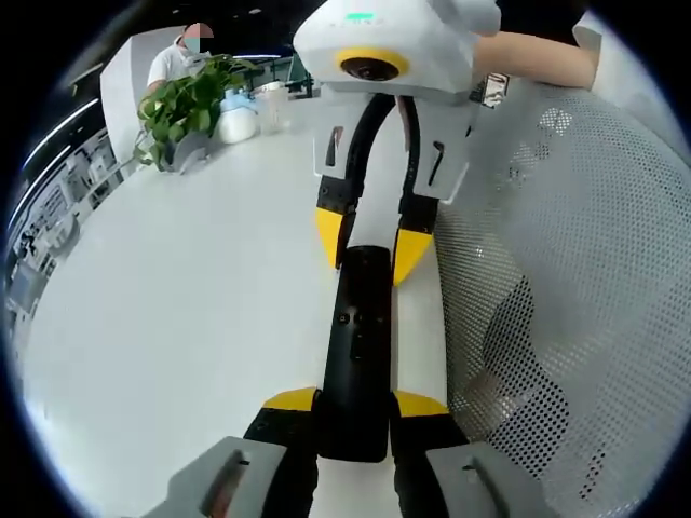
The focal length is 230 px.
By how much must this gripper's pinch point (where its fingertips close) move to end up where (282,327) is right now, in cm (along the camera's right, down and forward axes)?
(-4.9, -1.7, 2.5)

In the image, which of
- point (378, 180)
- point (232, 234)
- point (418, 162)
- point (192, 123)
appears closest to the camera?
point (418, 162)

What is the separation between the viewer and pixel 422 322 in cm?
15.2

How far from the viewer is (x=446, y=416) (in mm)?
72

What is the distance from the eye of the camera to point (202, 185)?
12.02 inches

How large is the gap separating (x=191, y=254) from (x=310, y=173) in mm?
194

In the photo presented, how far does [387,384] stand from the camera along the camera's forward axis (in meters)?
0.116

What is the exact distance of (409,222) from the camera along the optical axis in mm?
133

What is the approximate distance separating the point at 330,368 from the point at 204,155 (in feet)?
1.784

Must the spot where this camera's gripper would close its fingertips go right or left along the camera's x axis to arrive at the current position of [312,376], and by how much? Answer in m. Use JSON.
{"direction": "left", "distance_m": 0.025}

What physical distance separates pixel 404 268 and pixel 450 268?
6.8 centimetres

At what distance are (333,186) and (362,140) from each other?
0.035 meters

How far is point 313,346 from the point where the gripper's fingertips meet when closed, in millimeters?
31

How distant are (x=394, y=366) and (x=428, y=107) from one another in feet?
0.500

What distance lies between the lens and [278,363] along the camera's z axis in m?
0.133

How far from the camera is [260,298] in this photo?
0.538 ft

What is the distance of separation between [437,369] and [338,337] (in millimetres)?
66

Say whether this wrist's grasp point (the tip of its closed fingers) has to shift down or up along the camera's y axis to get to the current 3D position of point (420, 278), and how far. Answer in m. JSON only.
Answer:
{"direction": "up", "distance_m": 0.050}

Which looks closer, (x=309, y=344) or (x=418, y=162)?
(x=418, y=162)

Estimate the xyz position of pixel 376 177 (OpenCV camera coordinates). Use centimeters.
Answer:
(2.5, -13.5, 28.4)

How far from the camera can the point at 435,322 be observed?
0.152 meters

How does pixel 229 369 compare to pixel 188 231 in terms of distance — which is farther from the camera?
pixel 188 231

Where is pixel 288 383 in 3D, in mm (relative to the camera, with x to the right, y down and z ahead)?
(-42, 64, 124)

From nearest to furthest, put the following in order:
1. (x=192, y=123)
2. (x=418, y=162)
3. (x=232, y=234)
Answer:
1. (x=418, y=162)
2. (x=232, y=234)
3. (x=192, y=123)

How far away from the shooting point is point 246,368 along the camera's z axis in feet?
0.422

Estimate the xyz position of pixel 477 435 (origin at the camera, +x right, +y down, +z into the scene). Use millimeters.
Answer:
(79, 103, 107)
